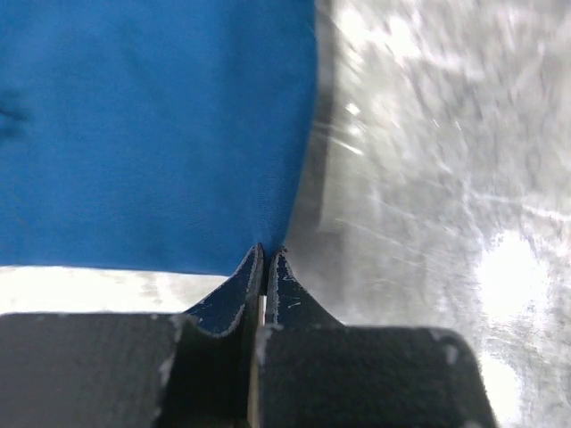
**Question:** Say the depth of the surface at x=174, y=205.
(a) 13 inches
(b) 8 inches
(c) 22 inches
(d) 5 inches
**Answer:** (b)

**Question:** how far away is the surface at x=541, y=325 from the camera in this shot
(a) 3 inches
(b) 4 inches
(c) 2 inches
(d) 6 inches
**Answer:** (d)

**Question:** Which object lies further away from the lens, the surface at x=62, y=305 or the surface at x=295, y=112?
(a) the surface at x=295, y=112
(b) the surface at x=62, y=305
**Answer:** (b)

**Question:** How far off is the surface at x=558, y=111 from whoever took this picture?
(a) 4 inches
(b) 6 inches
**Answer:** (b)

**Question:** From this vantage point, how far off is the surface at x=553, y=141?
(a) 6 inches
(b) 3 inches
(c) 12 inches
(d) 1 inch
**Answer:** (a)

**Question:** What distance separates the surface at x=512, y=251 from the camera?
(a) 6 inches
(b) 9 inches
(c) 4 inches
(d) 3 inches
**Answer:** (a)

